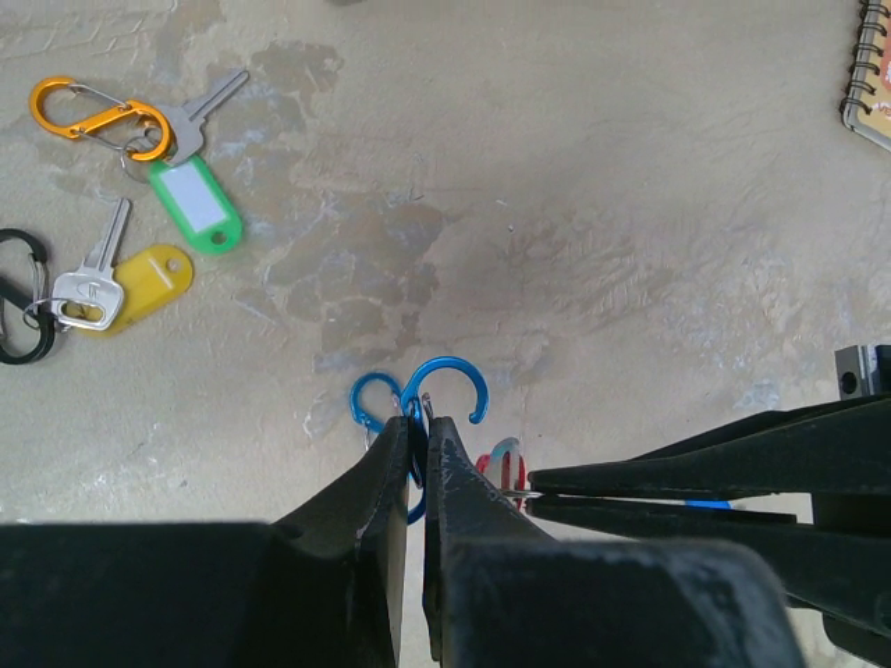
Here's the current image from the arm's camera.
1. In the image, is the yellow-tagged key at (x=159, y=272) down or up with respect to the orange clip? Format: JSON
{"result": "down"}
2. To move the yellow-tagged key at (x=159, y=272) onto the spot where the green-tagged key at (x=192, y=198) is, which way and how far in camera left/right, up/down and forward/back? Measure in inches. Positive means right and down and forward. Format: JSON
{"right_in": 0.5, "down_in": -1.2, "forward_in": 0.0}
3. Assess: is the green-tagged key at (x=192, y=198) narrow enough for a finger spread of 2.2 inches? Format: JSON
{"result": true}
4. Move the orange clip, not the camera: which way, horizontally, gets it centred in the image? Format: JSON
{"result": "right"}
